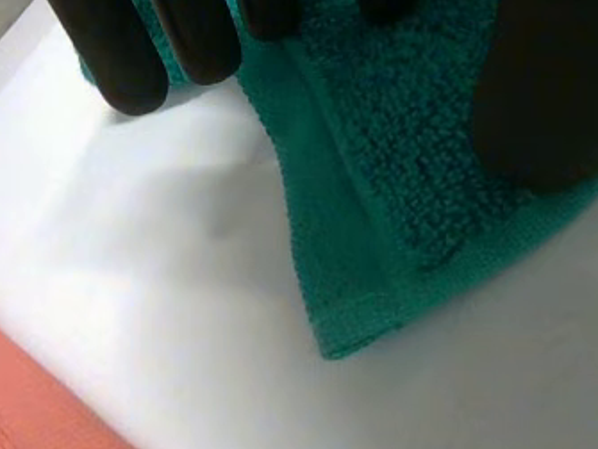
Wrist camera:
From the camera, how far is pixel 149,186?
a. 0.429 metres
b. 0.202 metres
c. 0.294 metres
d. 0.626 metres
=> b.
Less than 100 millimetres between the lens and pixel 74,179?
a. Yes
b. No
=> b.
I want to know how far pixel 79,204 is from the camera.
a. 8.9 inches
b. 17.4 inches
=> a.
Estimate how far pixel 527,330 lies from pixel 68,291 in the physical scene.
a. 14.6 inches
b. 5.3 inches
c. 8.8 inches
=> b.
